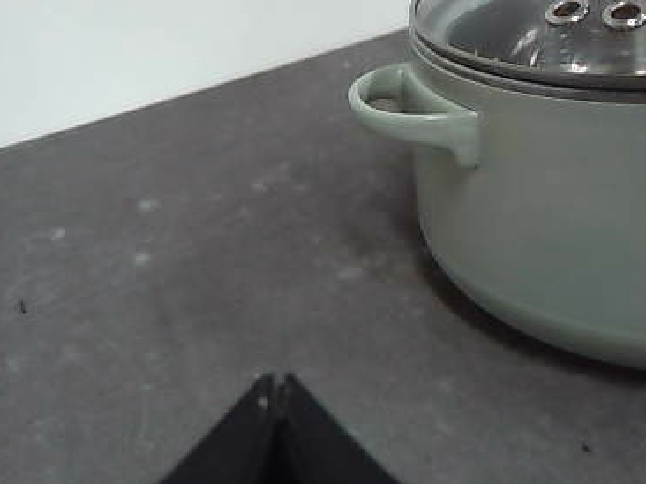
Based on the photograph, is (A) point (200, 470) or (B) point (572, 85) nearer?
(A) point (200, 470)

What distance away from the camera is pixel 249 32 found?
76.0 centimetres

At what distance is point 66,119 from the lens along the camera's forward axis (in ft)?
2.41

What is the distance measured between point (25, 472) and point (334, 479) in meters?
0.31

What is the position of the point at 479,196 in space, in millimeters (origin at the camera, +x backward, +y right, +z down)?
(-353, 68, -20)

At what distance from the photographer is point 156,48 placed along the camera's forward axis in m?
0.74

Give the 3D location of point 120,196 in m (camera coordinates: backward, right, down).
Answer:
(-0.598, -0.153, -0.034)

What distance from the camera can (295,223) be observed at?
52.3 centimetres

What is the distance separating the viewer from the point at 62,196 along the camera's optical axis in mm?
615

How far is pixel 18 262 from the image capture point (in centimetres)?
53.6

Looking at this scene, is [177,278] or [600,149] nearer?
[600,149]

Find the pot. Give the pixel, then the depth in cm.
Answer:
[581, 241], 32.1 cm

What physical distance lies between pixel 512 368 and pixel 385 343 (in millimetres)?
63

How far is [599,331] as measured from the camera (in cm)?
33.8

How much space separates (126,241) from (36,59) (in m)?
0.26

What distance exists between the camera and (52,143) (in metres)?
0.72

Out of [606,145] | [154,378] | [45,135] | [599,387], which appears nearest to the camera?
[606,145]

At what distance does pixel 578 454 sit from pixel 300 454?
25.8 centimetres
